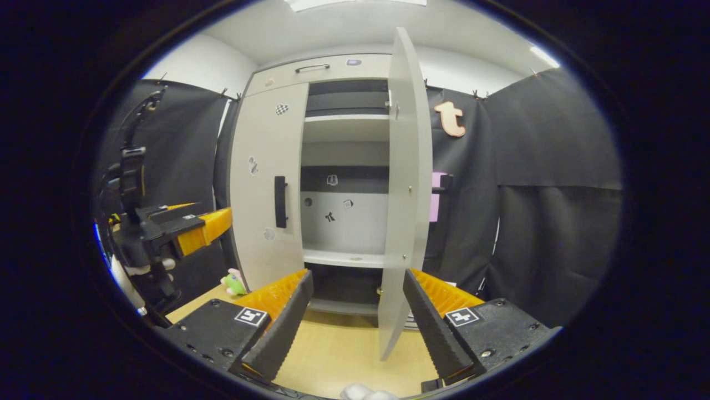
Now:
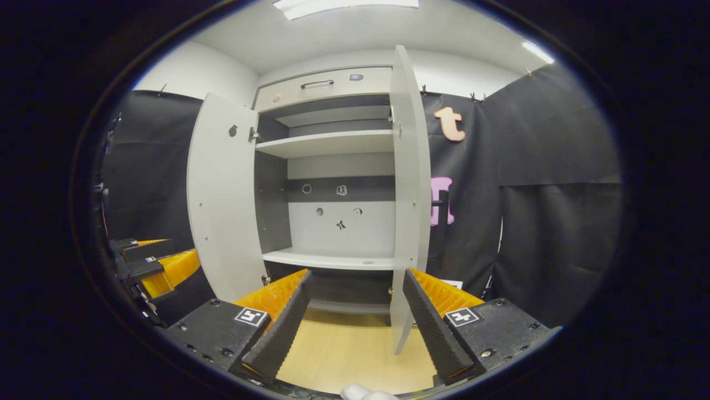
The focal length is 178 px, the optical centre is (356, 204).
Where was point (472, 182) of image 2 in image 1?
[470, 180]
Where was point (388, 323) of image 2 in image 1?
[375, 324]
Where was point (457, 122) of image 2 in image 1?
[457, 117]
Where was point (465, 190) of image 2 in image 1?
[463, 188]
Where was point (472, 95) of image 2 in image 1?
[475, 92]
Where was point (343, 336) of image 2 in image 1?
[327, 336]
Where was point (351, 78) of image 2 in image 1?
[349, 63]
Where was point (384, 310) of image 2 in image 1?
[371, 311]
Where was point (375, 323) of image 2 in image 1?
[362, 323]
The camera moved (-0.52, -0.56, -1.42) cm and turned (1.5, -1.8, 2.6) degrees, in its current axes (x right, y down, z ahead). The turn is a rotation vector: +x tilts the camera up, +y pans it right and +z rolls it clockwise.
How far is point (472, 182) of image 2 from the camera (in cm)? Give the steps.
Same point in image 1: (470, 180)
Lens distortion: too large to triangulate
Depth ~ 28.1 cm
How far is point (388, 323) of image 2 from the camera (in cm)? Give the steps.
Same point in image 1: (375, 324)
Lens distortion: too large to triangulate
Depth ~ 18.0 cm
